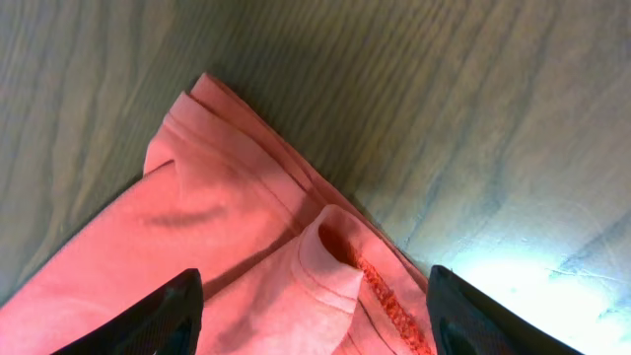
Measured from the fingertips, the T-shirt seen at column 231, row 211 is 8.3 cm away.
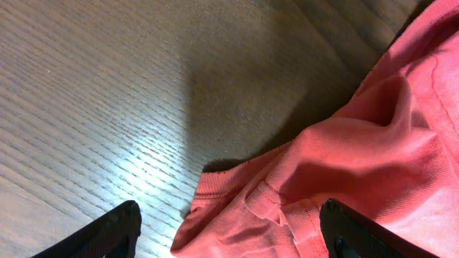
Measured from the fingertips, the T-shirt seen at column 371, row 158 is 9.9 cm away.
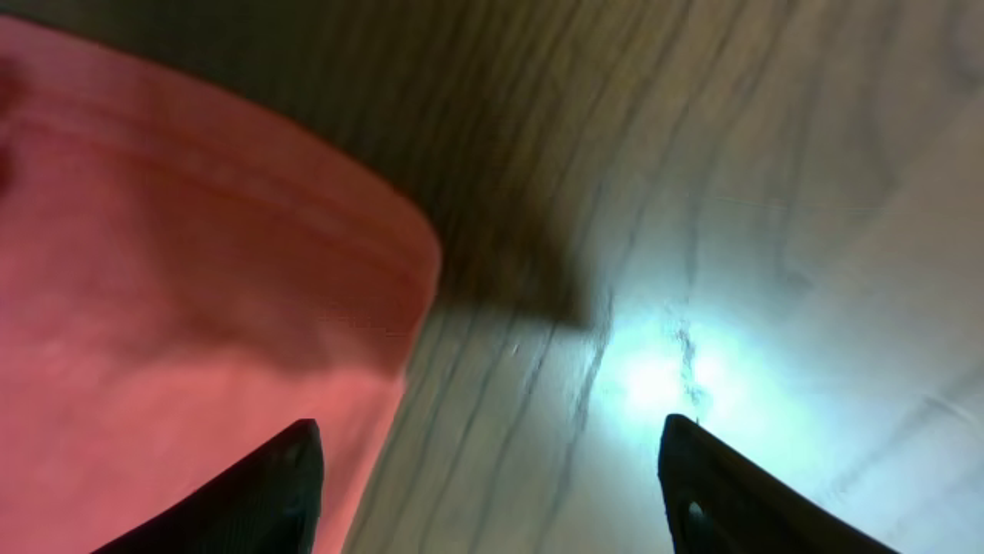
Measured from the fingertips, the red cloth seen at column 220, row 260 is 7.2 cm away.
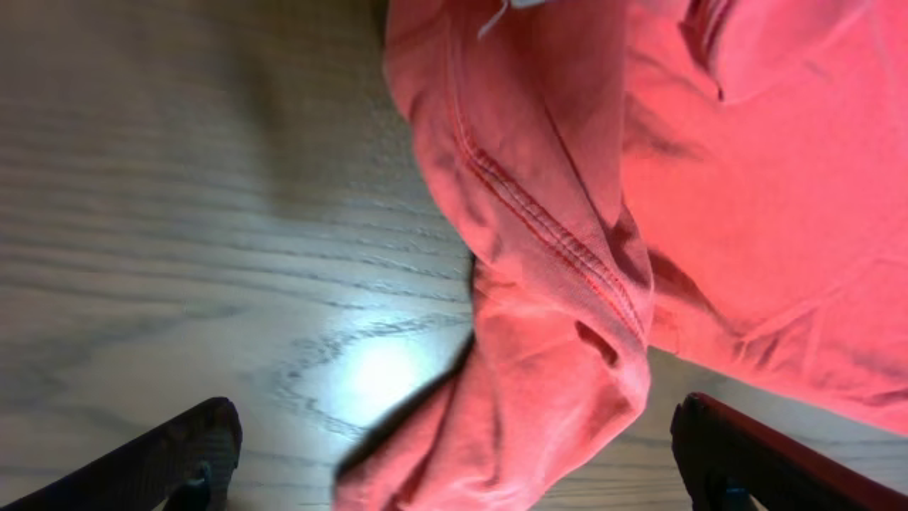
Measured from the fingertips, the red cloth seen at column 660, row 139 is 14.9 cm away.
